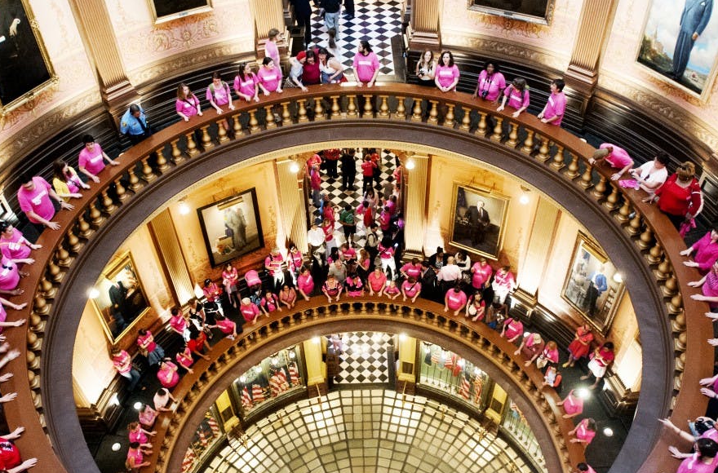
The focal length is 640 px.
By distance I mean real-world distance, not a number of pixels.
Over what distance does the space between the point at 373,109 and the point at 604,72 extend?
4.17m

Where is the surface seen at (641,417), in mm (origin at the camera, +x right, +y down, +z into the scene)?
(3443, 2202, 7823)

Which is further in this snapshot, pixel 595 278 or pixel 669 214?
pixel 595 278

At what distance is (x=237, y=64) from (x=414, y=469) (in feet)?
33.1

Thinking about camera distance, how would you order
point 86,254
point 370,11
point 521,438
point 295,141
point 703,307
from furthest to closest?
point 370,11
point 521,438
point 295,141
point 86,254
point 703,307

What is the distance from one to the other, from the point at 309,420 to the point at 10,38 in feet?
36.1

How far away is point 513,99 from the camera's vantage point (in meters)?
10.8

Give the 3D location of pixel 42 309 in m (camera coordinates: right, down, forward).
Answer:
(-4.21, 0.97, 8.46)

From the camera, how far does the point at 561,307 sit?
13.5 m

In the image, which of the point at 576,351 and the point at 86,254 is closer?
the point at 86,254

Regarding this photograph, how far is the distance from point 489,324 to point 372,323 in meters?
2.70

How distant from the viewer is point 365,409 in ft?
54.2

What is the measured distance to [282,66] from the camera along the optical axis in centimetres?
1307

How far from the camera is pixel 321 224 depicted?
15.6 metres

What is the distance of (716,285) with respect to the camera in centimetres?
763

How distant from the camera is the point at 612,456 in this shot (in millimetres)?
11797

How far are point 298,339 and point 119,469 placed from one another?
14.9ft

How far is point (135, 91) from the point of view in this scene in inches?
464

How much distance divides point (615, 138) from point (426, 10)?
441cm

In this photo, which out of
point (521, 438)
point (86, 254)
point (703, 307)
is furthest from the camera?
point (521, 438)

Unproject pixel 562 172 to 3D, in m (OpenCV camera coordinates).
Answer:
(3.29, -1.03, 10.39)

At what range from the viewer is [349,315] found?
47.9ft

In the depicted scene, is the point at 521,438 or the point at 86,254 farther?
the point at 521,438
